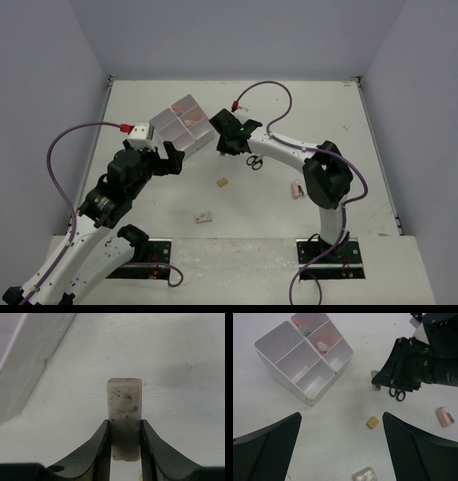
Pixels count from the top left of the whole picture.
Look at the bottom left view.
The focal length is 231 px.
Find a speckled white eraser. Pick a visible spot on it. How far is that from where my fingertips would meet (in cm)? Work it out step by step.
Where the fingertips would meet: at (126, 420), depth: about 14.9 cm
Speckled white eraser: at (125, 403), depth: about 13.4 cm
Forward = object depth - fingertip depth = 13.4 - 14.9 = -1.5 cm
Right of the fingertips: about 0.0 cm
Down from the fingertips: about -1.2 cm
Distance = sqrt(forward^2 + right^2 + down^2) = sqrt((-1.5)^2 + 0.0^2 + (-1.2)^2) = 1.9 cm
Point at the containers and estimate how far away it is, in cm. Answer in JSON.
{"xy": [25, 386], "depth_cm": 23.2}
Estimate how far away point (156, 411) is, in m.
0.224
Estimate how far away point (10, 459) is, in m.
0.303
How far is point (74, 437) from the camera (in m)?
0.262
